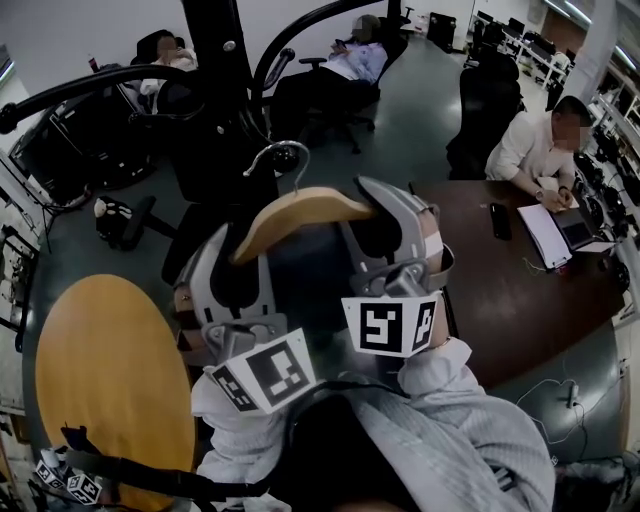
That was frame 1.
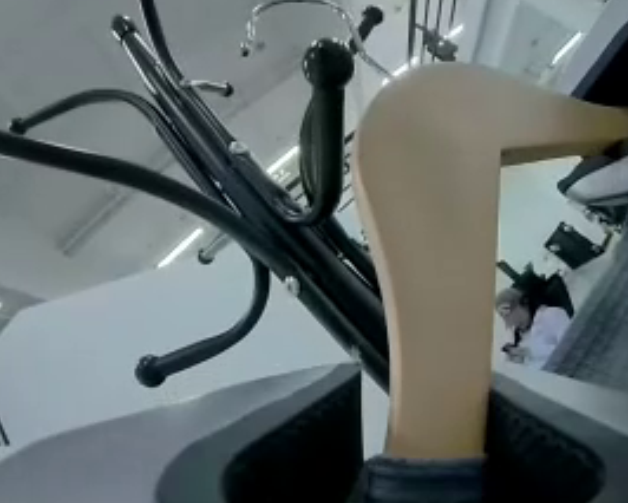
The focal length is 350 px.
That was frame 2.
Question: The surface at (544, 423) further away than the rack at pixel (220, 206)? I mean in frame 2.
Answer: no

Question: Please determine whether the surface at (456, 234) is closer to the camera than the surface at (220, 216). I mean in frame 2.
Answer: yes

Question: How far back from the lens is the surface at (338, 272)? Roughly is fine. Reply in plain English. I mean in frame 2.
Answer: The surface at (338, 272) sits about 22 cm away.

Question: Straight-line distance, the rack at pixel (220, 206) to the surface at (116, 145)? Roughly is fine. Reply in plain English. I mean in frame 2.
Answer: Roughly 549 cm in a straight line.

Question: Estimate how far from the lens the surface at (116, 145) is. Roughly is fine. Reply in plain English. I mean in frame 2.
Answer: Maybe 479 cm.

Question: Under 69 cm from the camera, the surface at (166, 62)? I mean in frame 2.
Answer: yes

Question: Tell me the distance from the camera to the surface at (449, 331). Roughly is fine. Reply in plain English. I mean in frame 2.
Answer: It's about 9 cm away.

